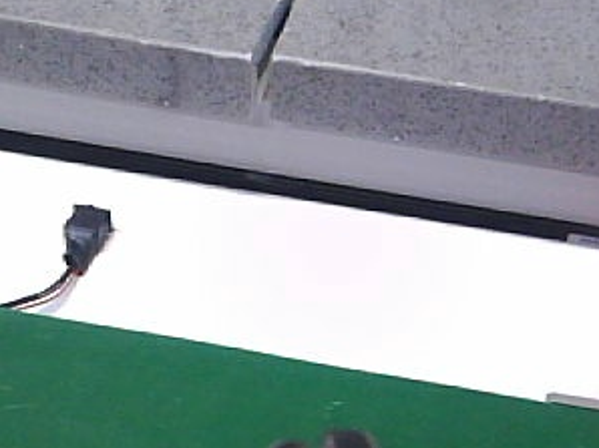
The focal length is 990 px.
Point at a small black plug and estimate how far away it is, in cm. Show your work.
Pixel: (87, 230)
Edge pixels: (88, 205), (88, 266)
Span in the image = 266 - 205 = 61 px
Actual span ≈ 3.4 cm
Distance from the camera = focal length × actual span / span in the image = 990 × 3.4 / 61 = 55.2 cm
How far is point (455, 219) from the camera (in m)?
0.565
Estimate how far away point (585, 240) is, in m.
0.544
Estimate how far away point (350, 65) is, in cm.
48.8
